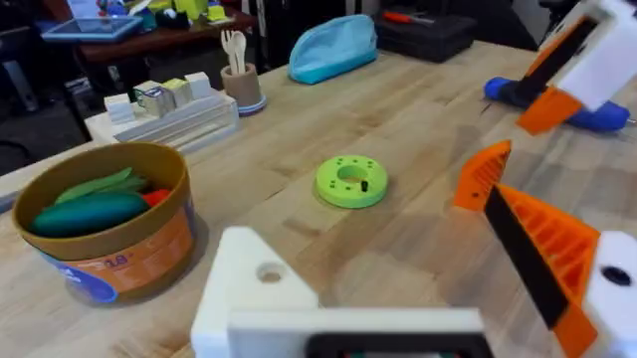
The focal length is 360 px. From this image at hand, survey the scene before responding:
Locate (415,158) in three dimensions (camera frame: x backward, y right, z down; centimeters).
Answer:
(-50.5, 13.9, -3.3)

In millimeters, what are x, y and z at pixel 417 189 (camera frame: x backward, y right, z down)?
(-452, 127, 9)

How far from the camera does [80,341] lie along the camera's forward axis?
307 millimetres

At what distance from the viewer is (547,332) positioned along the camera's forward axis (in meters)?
0.301

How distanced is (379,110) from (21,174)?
54.3 cm

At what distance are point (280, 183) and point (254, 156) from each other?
0.076 m

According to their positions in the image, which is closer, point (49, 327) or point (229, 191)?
point (49, 327)

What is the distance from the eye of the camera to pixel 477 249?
0.374 meters

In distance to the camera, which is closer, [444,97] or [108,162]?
[108,162]

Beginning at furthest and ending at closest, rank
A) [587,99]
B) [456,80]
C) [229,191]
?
[456,80] → [229,191] → [587,99]

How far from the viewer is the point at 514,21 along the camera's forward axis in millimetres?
1678

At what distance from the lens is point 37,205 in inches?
12.58

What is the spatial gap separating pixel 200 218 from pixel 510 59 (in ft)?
2.427

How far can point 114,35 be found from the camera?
4.205 ft

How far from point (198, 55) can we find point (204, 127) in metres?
3.156

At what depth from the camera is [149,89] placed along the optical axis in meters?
0.515

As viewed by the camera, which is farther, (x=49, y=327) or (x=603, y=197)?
(x=603, y=197)

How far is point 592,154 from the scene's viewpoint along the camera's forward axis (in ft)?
1.647

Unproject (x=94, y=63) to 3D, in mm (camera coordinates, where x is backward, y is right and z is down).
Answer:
(-1246, -762, -411)

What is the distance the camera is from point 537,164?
0.487 meters

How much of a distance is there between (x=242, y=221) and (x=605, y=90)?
0.349 m

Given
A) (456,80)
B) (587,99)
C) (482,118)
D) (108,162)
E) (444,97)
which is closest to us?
(587,99)

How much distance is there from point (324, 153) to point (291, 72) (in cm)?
26.1
